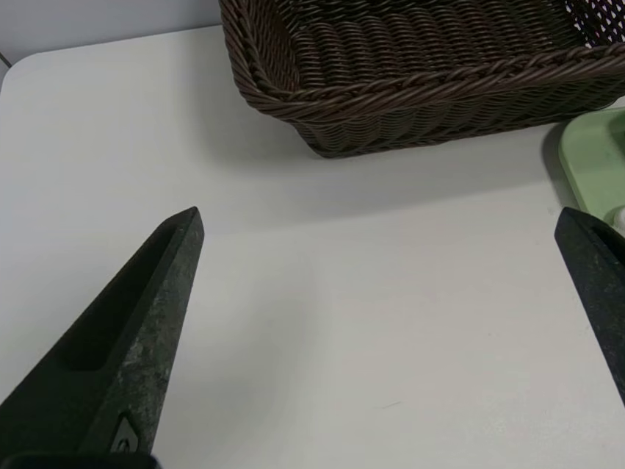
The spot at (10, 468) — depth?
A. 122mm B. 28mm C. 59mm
C. 59mm
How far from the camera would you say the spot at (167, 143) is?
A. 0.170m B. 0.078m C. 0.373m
C. 0.373m
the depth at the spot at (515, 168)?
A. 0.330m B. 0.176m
A. 0.330m
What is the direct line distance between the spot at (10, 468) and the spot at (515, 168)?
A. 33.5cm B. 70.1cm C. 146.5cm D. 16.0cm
A. 33.5cm
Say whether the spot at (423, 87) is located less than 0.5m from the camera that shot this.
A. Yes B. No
A. Yes
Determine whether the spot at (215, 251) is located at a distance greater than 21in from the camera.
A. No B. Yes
A. No
